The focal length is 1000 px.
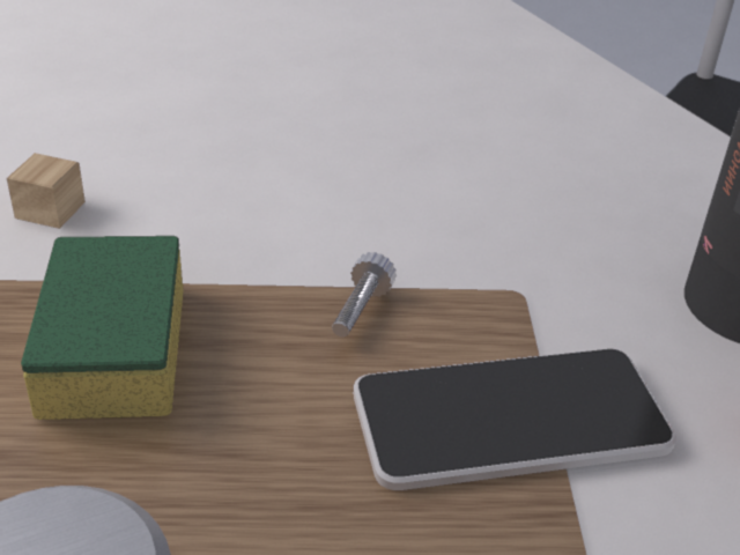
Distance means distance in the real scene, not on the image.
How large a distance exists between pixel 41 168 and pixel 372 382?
248 millimetres

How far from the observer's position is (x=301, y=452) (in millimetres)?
462

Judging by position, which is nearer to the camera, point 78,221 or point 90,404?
point 90,404

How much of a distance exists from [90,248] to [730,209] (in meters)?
0.330

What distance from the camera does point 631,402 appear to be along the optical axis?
0.486 metres

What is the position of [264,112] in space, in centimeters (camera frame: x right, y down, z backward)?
(-7.6, -11.8, -71.5)

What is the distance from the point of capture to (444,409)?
0.477m

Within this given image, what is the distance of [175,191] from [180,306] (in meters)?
0.122

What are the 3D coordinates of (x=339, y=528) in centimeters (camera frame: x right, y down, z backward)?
(-1.3, 10.8, -42.9)

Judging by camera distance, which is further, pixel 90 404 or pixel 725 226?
pixel 725 226

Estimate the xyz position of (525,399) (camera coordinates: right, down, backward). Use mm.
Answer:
(76, 59, -485)

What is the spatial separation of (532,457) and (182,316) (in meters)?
0.201

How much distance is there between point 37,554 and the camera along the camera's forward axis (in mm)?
270

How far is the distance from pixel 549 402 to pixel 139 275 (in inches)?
8.37

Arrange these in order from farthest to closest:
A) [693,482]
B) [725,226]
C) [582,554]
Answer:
[725,226] → [693,482] → [582,554]

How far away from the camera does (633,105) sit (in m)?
0.750

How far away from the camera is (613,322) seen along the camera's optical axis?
549 millimetres

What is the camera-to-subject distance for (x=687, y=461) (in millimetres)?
471

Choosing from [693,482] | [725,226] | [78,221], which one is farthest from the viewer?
[78,221]

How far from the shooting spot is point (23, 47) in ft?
2.550

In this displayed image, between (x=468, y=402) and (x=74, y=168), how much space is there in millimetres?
279

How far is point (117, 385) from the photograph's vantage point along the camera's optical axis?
1.505ft

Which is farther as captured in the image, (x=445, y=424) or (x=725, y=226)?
(x=725, y=226)
